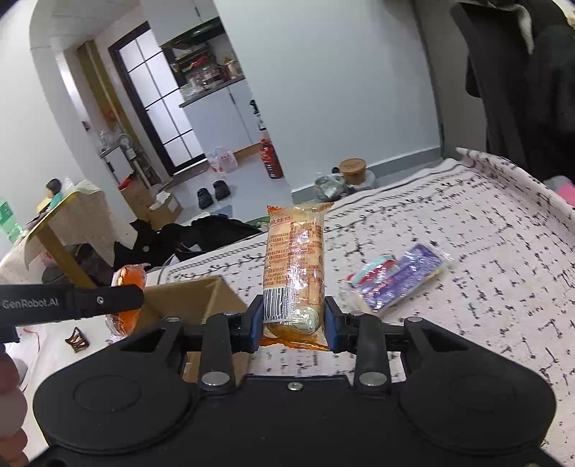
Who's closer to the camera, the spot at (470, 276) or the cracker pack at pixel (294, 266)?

the cracker pack at pixel (294, 266)

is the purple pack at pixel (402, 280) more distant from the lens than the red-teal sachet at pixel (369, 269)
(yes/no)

no

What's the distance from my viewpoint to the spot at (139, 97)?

2.427 metres

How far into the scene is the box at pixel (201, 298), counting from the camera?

0.319 metres

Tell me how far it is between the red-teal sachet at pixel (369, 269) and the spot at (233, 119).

2.355 metres

